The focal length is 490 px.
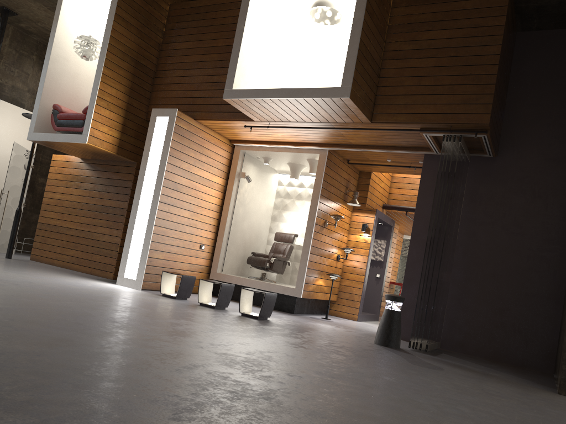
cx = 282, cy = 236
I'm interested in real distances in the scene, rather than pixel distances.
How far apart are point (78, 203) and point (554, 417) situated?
8789 millimetres

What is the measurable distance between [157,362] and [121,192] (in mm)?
6622

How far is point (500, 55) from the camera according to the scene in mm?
6418

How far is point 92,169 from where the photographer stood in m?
9.68

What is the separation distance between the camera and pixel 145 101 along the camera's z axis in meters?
9.14

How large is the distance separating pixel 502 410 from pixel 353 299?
623 centimetres

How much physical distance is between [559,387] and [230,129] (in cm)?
639

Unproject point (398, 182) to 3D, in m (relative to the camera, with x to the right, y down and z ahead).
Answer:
(2.67, -1.25, 11.29)

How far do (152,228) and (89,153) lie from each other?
2.28 metres

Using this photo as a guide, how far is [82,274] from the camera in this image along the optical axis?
29.3 ft

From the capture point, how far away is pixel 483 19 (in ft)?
21.5

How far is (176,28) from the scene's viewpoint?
9.18 m

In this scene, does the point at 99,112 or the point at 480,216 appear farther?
the point at 99,112

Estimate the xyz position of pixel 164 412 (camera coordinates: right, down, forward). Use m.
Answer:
(-0.55, 0.81, 2.26)

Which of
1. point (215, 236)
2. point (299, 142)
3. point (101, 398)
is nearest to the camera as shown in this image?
point (101, 398)

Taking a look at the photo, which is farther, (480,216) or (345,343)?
(480,216)

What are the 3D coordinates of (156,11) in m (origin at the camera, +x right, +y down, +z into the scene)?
(-2.35, -4.18, 9.08)

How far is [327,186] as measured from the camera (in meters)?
8.95

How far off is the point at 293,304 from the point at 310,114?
3.45m

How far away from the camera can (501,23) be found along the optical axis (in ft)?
21.1

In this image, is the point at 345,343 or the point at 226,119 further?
the point at 226,119

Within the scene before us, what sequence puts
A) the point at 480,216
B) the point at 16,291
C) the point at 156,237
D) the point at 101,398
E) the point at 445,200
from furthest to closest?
the point at 156,237 → the point at 480,216 → the point at 445,200 → the point at 16,291 → the point at 101,398

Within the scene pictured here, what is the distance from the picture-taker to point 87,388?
7.86 ft
